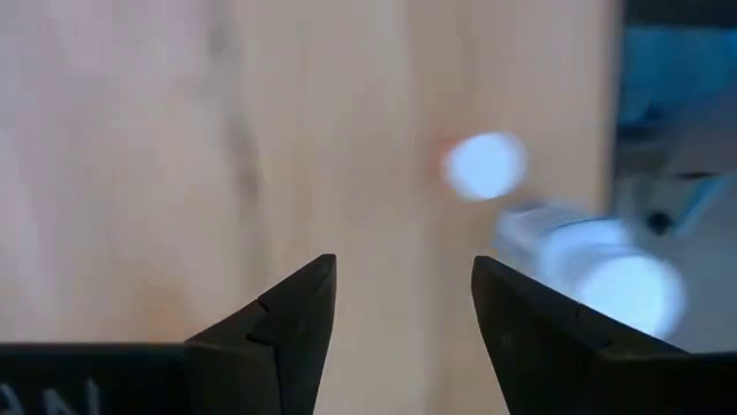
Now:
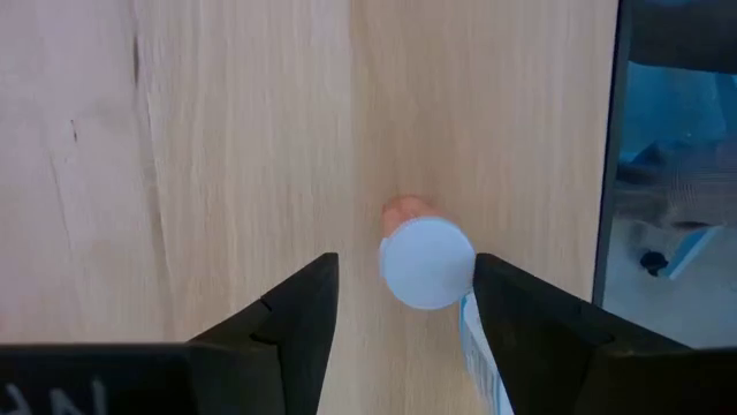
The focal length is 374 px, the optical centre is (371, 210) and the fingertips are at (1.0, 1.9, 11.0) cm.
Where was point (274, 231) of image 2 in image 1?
[348, 168]
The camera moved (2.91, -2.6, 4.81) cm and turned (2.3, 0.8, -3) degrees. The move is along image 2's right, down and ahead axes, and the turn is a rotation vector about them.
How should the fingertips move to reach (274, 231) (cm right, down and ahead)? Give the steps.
Same point in image 1: (348, 168)
Lens distortion: small
With the camera's turn undone = (348, 168) rotated by (-2.3, -0.8, 3) degrees = (345, 182)
Disparity in x = 345 - 274 = 71 px
Pixels from centre = 345 - 371 = -26 px
Depth = (focal length × move right - pixels from centre × move ahead) / disparity = (374 × 2.91 - (-26) × 4.81) / 71 = (1088.34 - (-125.06)) / 71 = 1213.4 / 71 = 17.1 cm
Right of the camera = (x - centre x) × depth / focal length = (274 - 371) × 17.1 / 374 = -4.4 cm
Down from the camera = (y - centre y) × depth / focal length = (231 - 210) × 17.1 / 374 = 1.0 cm
Offset = (right, down, depth) - fingertips = (-4.4, 1.0, 17.1) - (1.0, 1.9, 11.0) = (-5.4, -0.9, 6.1) cm
Would closing now pinch that exact spot? no
